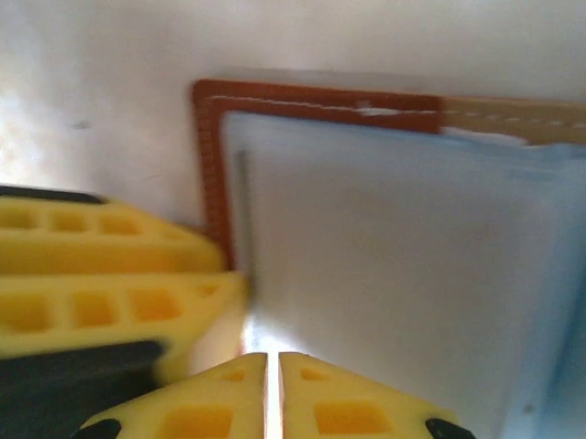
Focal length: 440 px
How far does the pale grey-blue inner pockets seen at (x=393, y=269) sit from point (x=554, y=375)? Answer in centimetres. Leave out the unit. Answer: 3.2
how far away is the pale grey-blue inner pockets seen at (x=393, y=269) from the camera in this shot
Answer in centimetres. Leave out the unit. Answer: 8.7
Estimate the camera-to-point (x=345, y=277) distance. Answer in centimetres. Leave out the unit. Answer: 9.5
